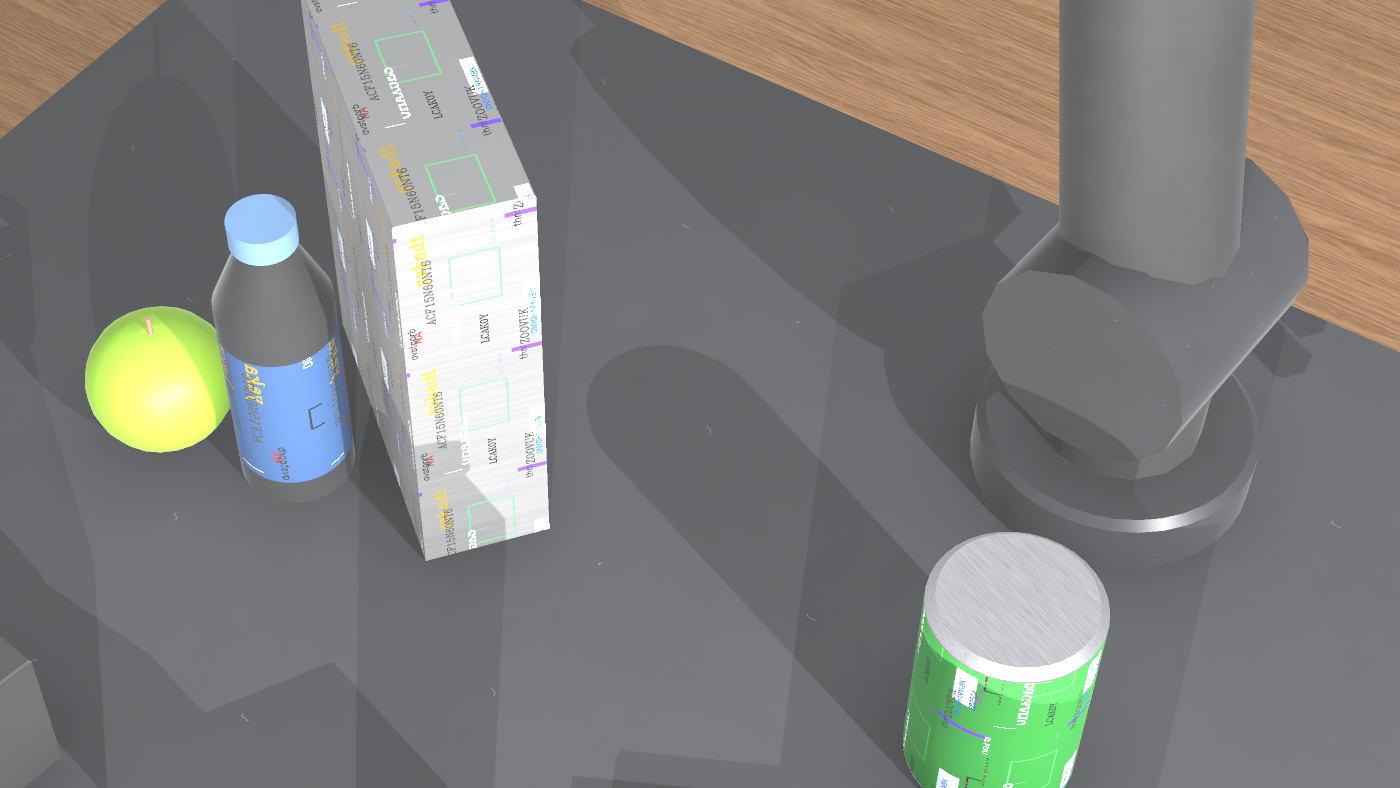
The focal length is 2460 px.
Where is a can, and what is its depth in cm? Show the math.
Position in the image: (1004, 664)
Opposite edges: (916, 651), (1095, 678)
Span in pixels = sqrt((1095 - 916)**2 + (678 - 651)**2) = 181 px
True span ~ 7.1 cm
Distance from the camera = focal length * true span / span in pixels = 2460 * 7.1 / 181 = 96.5 cm
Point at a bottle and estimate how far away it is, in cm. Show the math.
Position in the image: (281, 356)
Opposite edges: (221, 356), (339, 340)
Span in pixels = sqrt((339 - 221)**2 + (356 - 340)**2) = 119 px
True span ~ 5.1 cm
Distance from the camera = focal length * true span / span in pixels = 2460 * 5.1 / 119 = 105.4 cm
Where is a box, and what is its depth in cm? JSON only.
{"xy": [434, 265], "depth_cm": 97.9}
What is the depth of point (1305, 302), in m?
2.539
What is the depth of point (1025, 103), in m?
2.730
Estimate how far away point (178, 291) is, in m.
1.225
